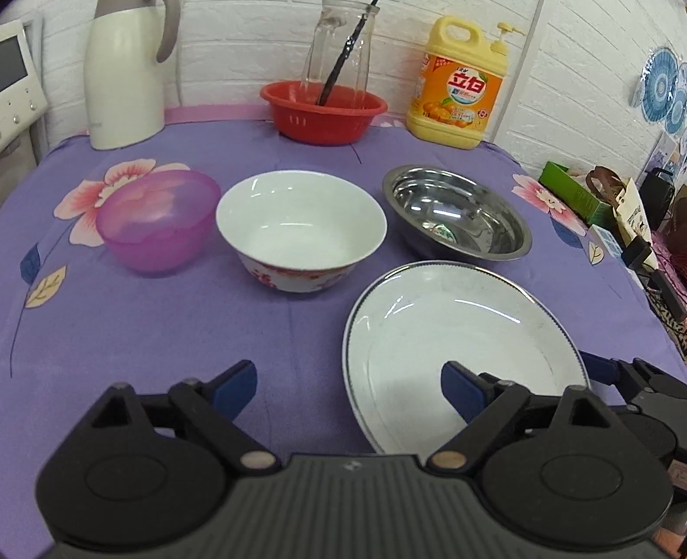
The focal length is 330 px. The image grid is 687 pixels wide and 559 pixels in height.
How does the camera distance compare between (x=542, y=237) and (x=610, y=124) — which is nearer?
(x=542, y=237)

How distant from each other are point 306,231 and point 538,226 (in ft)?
1.023

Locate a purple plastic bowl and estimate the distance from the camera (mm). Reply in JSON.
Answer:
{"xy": [158, 219], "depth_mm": 256}

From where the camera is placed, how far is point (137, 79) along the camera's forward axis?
31.5 cm

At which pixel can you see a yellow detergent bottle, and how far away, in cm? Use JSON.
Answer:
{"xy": [458, 90], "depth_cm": 45.1}

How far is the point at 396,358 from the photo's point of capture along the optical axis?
7.67 inches

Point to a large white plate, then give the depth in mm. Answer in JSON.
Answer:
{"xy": [463, 345], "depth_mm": 212}

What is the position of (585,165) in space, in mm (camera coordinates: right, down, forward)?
(747, -361, 760)

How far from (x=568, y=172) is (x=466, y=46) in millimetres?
539

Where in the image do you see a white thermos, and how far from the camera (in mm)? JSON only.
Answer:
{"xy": [124, 73], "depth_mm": 296}

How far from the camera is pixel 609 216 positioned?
2.004ft

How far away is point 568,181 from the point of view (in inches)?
26.45

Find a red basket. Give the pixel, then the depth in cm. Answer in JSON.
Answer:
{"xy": [322, 110], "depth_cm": 35.9}

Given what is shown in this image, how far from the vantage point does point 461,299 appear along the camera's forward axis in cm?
23.1

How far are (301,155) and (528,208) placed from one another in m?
0.318

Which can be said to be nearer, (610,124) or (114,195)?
(114,195)

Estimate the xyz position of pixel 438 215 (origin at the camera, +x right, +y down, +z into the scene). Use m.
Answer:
(0.092, -0.063, 0.304)

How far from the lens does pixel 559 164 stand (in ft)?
2.434

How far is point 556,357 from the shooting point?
0.653ft

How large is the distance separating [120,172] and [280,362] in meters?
0.315

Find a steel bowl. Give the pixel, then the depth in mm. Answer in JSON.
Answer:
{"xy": [456, 211], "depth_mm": 308}

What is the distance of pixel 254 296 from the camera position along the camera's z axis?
0.723ft

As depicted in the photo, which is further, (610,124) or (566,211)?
(610,124)
